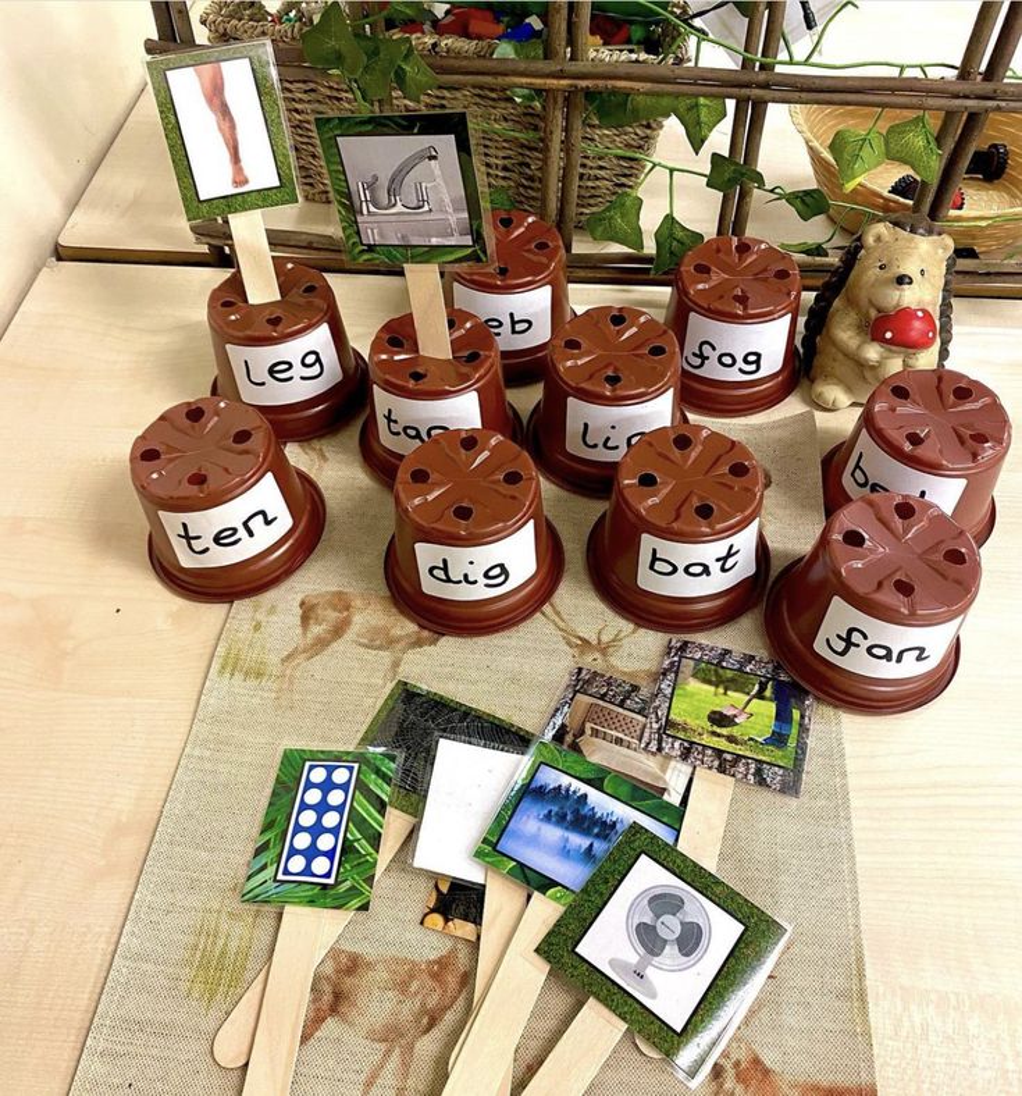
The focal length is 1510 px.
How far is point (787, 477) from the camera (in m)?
0.713
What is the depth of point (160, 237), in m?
0.841
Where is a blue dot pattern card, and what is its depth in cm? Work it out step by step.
Pixel: (321, 829)
Opposite edges: (287, 903), (360, 750)
Apparent size = √((360 − 287)² + (903 − 750)²) = 170 px
Actual size ≈ 6.8 cm
Distance = focal length × actual size / apparent size = 1510 × 6.8 / 170 = 60.4 cm
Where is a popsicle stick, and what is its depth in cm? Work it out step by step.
Pixel: (330, 931)
Opposite edges: (216, 1061), (410, 817)
Apparent size = √((410 − 216)² + (1061 − 817)²) = 312 px
Actual size ≈ 11.6 cm
Distance = focal length × actual size / apparent size = 1510 × 11.6 / 312 = 56.1 cm
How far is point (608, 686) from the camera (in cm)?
63.9
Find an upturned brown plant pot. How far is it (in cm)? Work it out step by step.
Pixel: (875, 605)
Opposite edges: (816, 694), (939, 508)
Apparent size = √((939 − 816)² + (694 − 508)²) = 223 px
Actual size ≈ 9.0 cm
Distance = focal length × actual size / apparent size = 1510 × 9.0 / 223 = 60.9 cm
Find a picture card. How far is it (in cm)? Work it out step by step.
Pixel: (665, 947)
Opposite edges: (593, 872), (732, 1028)
Apparent size = √((732 − 593)² + (1028 − 872)²) = 209 px
Actual size ≈ 7.8 cm
Distance = focal length × actual size / apparent size = 1510 × 7.8 / 209 = 56.4 cm
